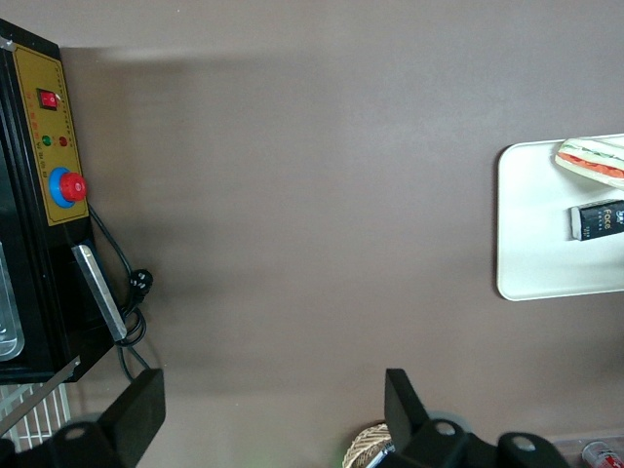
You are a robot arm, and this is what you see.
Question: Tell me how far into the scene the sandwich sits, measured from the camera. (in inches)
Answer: 21.4 inches.

